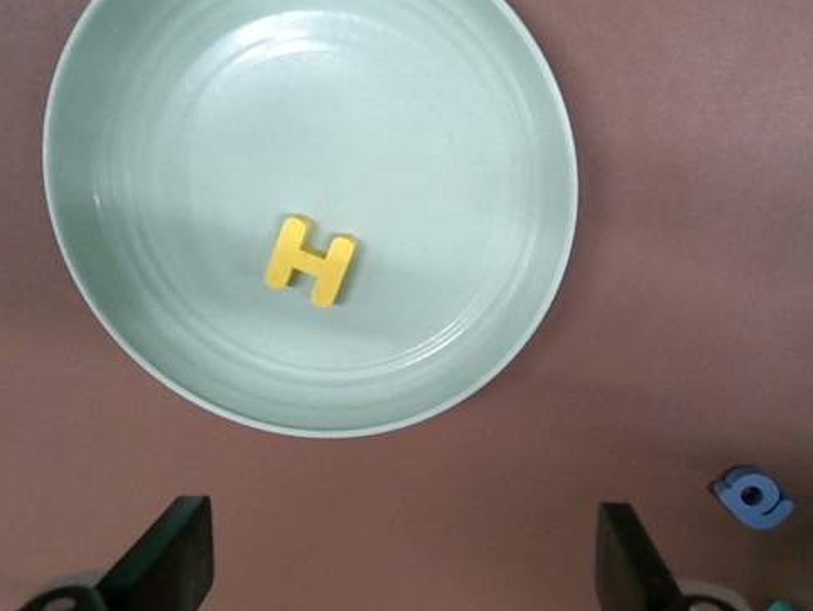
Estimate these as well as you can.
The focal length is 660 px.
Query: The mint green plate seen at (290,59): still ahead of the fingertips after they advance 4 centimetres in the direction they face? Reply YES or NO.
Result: YES
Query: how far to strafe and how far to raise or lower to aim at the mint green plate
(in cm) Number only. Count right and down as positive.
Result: -5.0, -14.1
